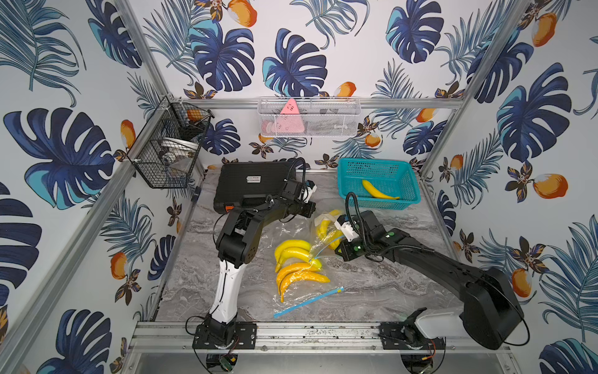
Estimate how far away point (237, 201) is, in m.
1.03
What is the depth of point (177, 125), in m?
0.98
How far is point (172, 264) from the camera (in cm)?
95.8
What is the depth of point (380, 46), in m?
0.80
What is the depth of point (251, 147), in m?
1.17
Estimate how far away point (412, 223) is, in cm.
104.7
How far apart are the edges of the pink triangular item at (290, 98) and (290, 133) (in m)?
0.14
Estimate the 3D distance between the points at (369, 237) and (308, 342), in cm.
40.3
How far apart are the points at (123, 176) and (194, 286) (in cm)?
45.1
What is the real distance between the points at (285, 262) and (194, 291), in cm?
34.8
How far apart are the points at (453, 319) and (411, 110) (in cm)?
81.5
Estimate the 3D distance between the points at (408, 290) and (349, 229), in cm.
34.3
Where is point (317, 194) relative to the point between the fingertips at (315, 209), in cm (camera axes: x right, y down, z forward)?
2.1, -7.0, 11.6
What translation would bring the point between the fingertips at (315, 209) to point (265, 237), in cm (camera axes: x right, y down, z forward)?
-20.7, 11.2, -8.8
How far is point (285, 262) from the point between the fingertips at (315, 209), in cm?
26.7
